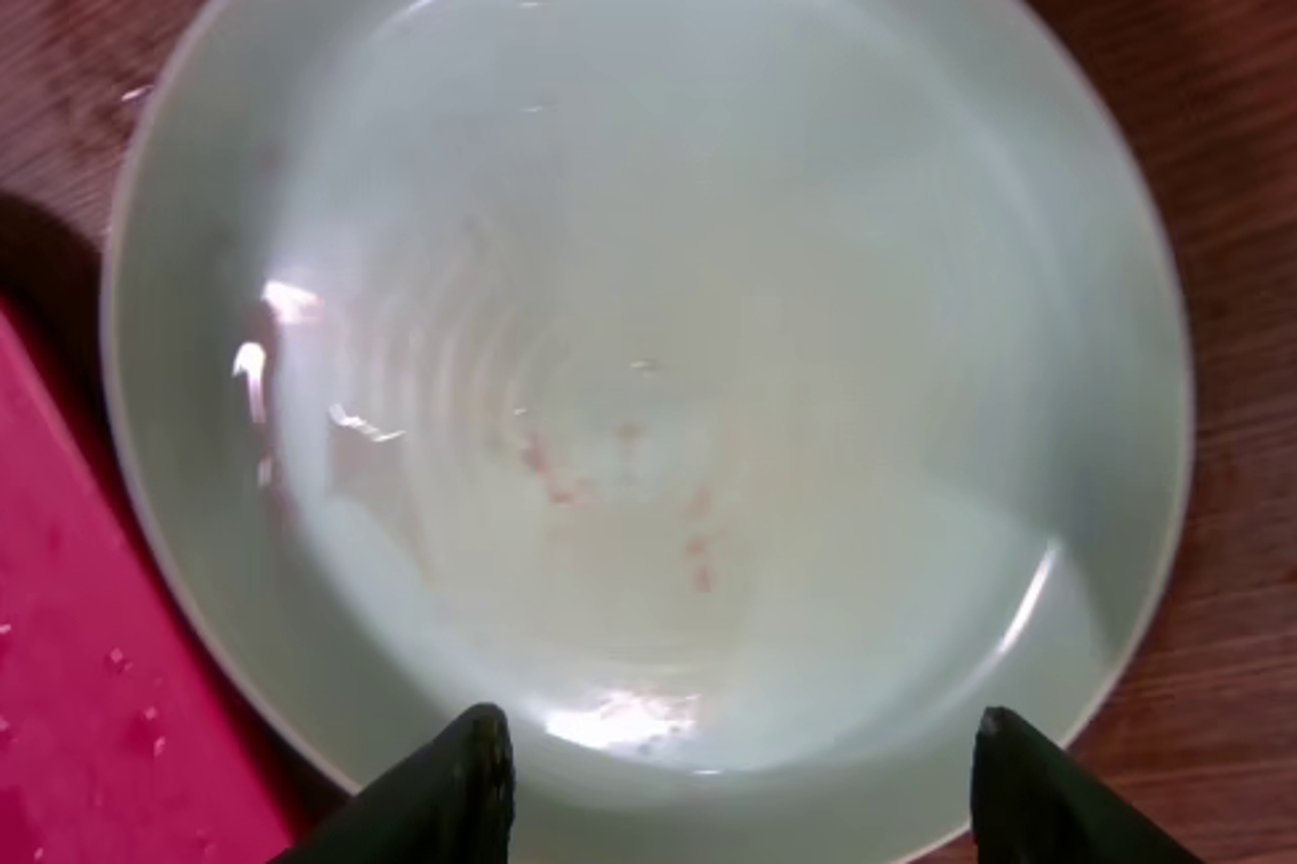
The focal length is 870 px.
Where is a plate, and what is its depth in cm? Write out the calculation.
Position in the image: (652, 378)
Edge pixels: (115, 429), (1189, 429)
Span in the image = 1189 − 115 = 1074 px
Real span ≈ 18.9 cm
Distance from the camera = focal length × real span ÷ span in the image = 870 × 18.9 ÷ 1074 = 15.3 cm
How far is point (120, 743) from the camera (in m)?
0.222
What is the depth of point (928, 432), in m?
0.156
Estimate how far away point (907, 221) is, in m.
0.147
